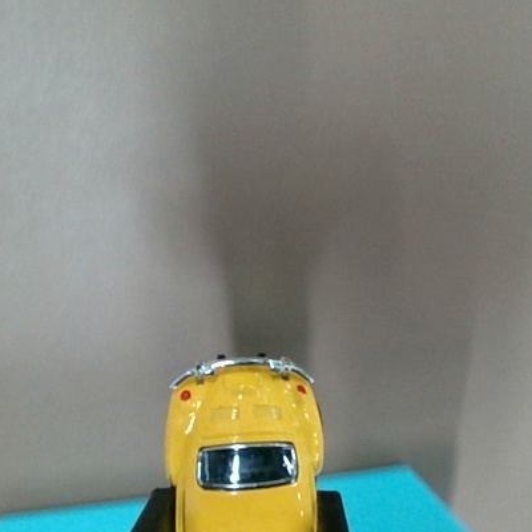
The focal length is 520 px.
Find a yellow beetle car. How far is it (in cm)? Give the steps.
Position in the image: (242, 440)
Endpoints: (177, 497), (316, 495)
Size in the image = sqrt((316 - 177)^2 + (497 - 495)^2) = 139 px
Physical size: about 3.8 cm
Depth = focal length * physical size / size in the image = 520 * 3.8 / 139 = 14.2 cm
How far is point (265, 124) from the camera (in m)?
0.285
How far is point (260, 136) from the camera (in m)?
0.287
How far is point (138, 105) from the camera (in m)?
0.270
